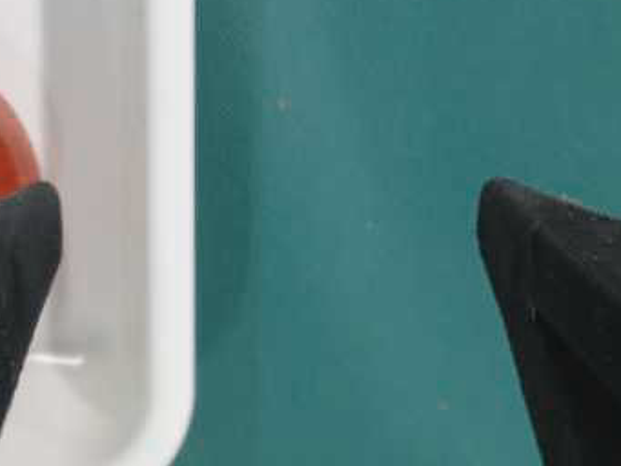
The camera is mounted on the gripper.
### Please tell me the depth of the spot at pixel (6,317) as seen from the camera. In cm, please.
14.3 cm

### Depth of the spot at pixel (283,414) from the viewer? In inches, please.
11.6 in

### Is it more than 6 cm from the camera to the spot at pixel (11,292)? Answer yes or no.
yes

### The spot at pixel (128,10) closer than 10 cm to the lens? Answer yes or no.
no

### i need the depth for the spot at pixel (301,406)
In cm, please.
29.5 cm

